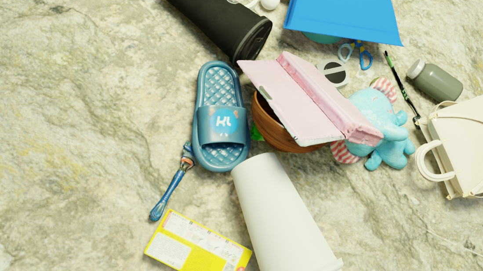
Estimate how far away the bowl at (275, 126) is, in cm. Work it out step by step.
Opposite edges: (253, 93), (323, 146)
Actual size across the line of sight: about 14.7 cm
Size in the image = sqrt((323 - 253)^2 + (146 - 93)^2) = 88 px
Focal length: about 400 px
Distance = focal length * actual size / size in the image = 400 * 14.7 / 88 = 66.8 cm
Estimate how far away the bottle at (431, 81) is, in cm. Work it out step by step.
Opposite edges: (411, 66), (458, 97)
Actual size across the line of sight: about 12.0 cm
Size in the image = sqrt((458 - 411)^2 + (97 - 66)^2) = 56 px
Distance = focal length * actual size / size in the image = 400 * 12.0 / 56 = 85.7 cm
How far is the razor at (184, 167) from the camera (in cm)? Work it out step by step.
Opposite edges: (191, 143), (152, 221)
Actual size across the line of sight: about 14.3 cm
Size in the image = sqrt((191 - 152)^2 + (221 - 143)^2) = 87 px
Distance = focal length * actual size / size in the image = 400 * 14.3 / 87 = 65.7 cm
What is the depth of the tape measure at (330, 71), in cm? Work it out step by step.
Opposite edges: (324, 60), (347, 83)
Actual size across the line of sight: about 6.6 cm
Size in the image = sqrt((347 - 324)^2 + (83 - 60)^2) = 33 px
Distance = focal length * actual size / size in the image = 400 * 6.6 / 33 = 80.0 cm
